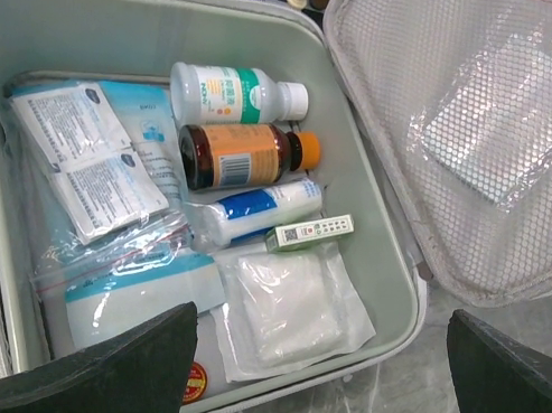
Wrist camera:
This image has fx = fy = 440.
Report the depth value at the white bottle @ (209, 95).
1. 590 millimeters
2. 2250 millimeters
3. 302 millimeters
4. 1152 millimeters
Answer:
3.
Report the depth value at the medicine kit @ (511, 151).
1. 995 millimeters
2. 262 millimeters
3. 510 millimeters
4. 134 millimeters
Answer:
2.
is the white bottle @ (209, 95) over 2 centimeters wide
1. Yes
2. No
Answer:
1.
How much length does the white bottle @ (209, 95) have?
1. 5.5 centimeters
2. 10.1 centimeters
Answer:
2.
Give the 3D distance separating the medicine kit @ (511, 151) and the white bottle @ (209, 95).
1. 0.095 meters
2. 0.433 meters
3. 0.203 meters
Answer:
3.
